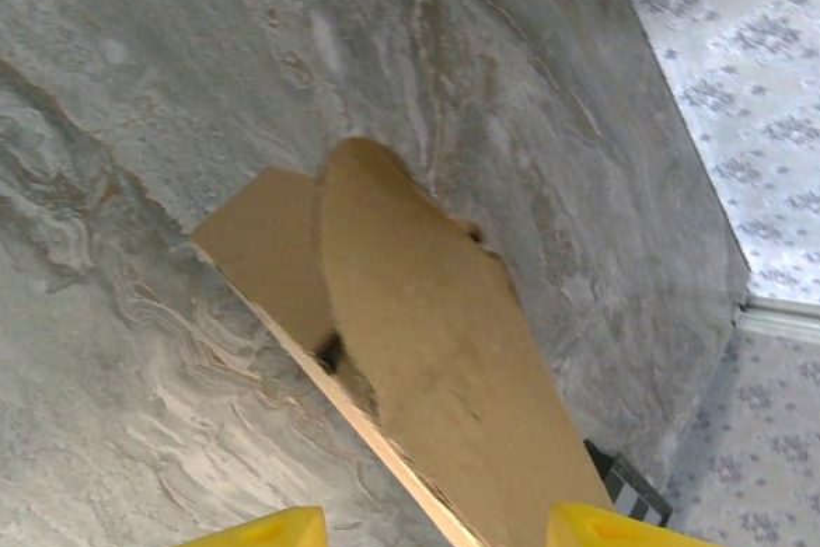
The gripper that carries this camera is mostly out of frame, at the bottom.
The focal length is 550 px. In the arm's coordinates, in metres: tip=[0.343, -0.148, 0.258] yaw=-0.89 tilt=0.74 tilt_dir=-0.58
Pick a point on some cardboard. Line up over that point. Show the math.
Cardboard: pixel (440, 382)
Going straight down, the gripper lands at: (110, 304)
Offset right in the image ≈ 0.027 m
Offset up in the image ≈ 0.011 m, ignoring height (the point only appears below the landing spot because of the viewpoint)
Image right, in the arm's axes = (cos(yaw), sin(yaw)) = (cos(-0.89), sin(-0.89)) = (0.629, -0.777)
Image up, in the arm's axes = (-sin(yaw), cos(yaw)) = (0.777, 0.629)
Move = offset right × image right + offset up × image up = 0.027 × (0.629, -0.777) + 0.011 × (0.777, 0.629) = (0.026, -0.014) m
New position = tip + move = (0.343, -0.148) + (0.026, -0.014) = (0.369, -0.162) m
Length of the move = √(0.026² + (-0.014)²) = 0.030 m
Lined up already (within 0.02 m)? 0.030 ≥ 0.02, so no
